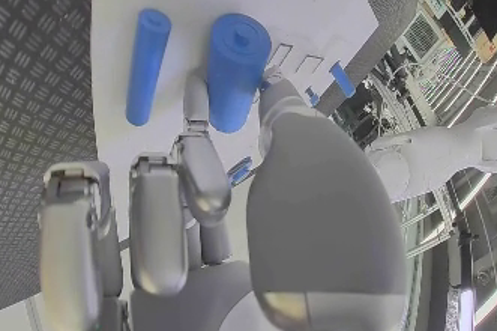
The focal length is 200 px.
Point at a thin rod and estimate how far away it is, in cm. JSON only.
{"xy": [144, 63], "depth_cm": 7.8}
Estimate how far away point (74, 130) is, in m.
0.10
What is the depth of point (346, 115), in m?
1.63
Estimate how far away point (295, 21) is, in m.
0.14
